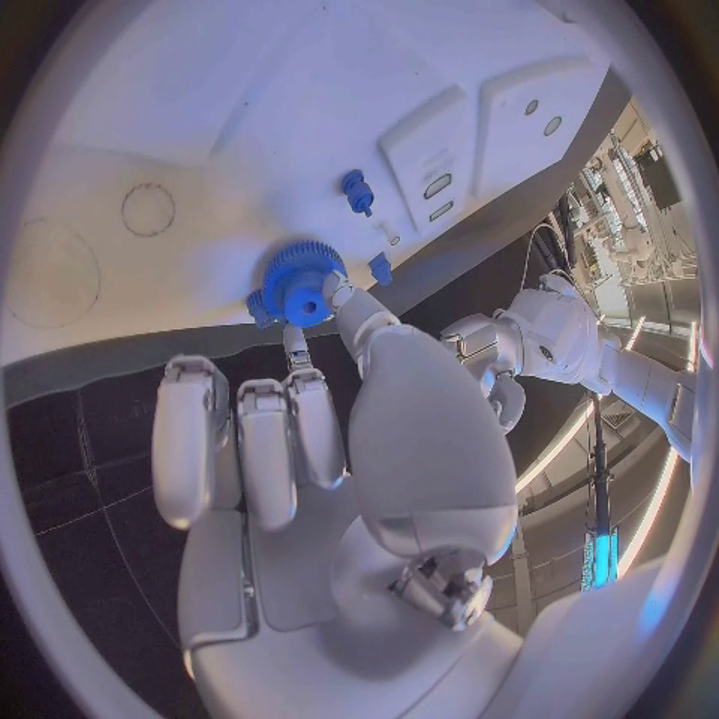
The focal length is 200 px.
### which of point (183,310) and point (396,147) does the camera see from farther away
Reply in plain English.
Point (183,310), by depth.

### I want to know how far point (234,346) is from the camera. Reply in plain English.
22.1 cm from the camera.

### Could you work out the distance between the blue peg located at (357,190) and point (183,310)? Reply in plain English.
Straight line: 13.4 cm.

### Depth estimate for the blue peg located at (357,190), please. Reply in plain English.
It's about 9.6 cm away.

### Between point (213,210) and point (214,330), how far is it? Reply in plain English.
Roughly 11.8 cm in a straight line.

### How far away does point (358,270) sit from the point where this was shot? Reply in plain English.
Estimated at 21.5 cm.

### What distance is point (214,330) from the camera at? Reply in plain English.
The camera is 16.3 cm from point (214,330).

